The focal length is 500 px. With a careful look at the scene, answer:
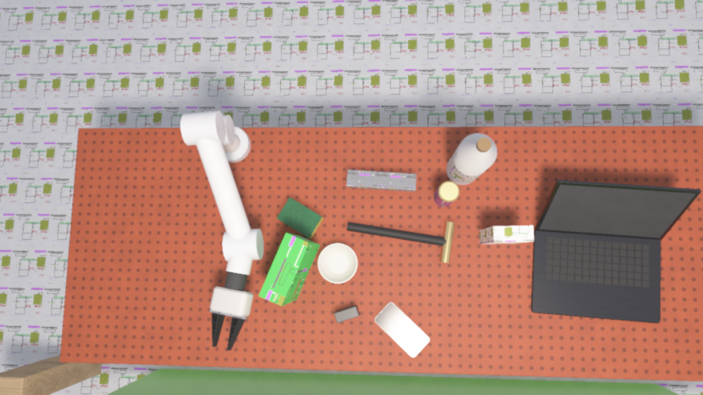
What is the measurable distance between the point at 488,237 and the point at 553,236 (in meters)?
0.223

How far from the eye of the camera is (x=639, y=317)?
4.256ft

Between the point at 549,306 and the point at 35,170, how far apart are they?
2132 mm

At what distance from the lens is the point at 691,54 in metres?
2.052

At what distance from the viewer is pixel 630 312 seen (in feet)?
4.265

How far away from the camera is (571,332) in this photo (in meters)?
1.315

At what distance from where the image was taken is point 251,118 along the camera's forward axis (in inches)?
84.54

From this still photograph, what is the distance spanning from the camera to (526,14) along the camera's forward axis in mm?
2120

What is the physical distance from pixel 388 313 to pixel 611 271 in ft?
1.959

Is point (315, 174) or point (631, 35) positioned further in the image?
point (631, 35)

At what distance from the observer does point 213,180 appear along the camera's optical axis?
3.914 ft

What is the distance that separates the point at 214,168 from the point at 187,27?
1.304 m

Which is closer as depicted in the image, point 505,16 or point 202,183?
point 202,183

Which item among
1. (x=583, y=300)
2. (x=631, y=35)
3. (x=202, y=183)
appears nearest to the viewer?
(x=583, y=300)

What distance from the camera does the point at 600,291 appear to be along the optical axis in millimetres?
1311

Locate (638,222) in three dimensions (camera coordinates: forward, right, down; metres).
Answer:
(1.271, 0.730, 0.065)

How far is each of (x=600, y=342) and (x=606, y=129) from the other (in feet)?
1.873

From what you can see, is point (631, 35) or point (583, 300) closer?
point (583, 300)

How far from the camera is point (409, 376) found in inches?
77.52

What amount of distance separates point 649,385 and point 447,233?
3.913 ft

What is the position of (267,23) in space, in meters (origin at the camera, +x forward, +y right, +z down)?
(2.194, -0.367, -0.767)

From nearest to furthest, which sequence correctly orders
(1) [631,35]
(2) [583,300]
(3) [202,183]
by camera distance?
(2) [583,300] < (3) [202,183] < (1) [631,35]

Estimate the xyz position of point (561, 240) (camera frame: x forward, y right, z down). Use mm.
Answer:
(1332, 560, 116)
